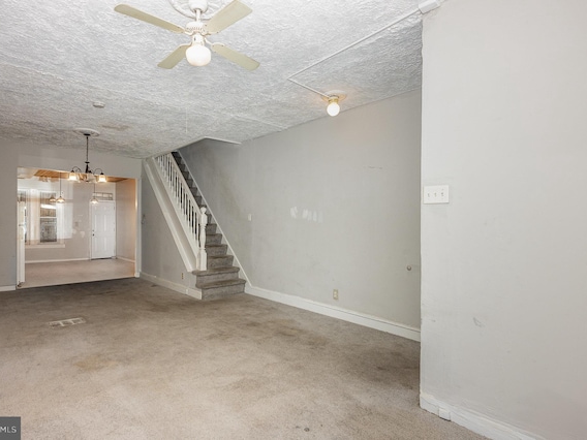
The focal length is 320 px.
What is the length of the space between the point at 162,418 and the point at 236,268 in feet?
12.7

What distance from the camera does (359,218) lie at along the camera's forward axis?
13.2 ft

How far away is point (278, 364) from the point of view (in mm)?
2831

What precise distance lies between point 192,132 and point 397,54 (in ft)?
11.2

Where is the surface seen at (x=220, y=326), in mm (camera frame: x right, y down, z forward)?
(-878, 1279, 3800)

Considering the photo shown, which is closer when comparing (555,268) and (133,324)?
(555,268)

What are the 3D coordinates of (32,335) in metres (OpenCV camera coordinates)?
(-2.87, 1.26, 3.40)

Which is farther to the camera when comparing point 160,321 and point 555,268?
point 160,321

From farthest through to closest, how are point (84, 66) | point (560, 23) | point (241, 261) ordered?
point (241, 261) → point (84, 66) → point (560, 23)

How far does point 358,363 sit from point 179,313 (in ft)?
8.47

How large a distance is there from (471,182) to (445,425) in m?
1.51

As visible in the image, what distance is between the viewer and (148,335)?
3.47 metres

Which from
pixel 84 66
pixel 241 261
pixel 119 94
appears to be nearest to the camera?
pixel 84 66

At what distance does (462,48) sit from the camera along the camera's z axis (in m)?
2.04

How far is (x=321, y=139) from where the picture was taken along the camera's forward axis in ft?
14.6

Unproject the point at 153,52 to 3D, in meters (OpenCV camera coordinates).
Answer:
(-1.17, -1.40, 2.62)

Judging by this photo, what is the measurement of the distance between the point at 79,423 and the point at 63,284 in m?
5.46

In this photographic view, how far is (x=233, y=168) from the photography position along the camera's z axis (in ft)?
19.9

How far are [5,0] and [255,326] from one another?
3.54 metres

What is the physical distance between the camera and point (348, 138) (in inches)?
163

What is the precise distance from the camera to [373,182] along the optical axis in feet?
12.7

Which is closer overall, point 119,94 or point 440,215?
point 440,215

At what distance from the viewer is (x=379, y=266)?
3.83 meters
